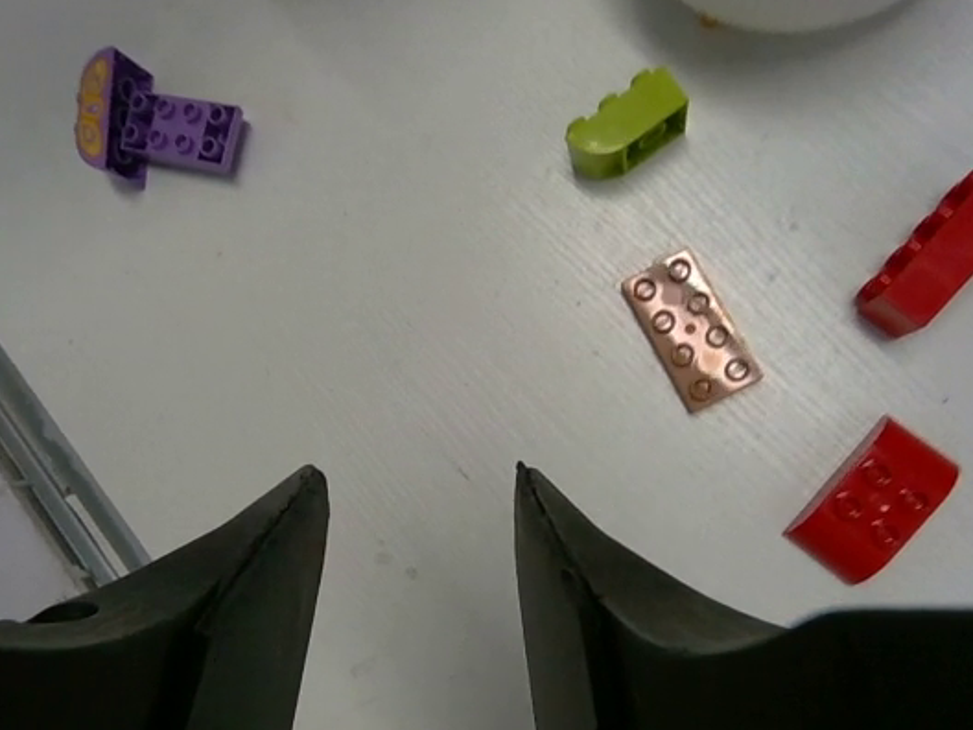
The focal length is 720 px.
**If I drag the purple lego at (131, 126) straight away from the yellow-green lego at (640, 120), which way does it move in the image, left or right?**
left

**Counting objects from the left edge of the photo, would the yellow-green lego at (640, 120) be counted before the purple lego at (131, 126)?**
no

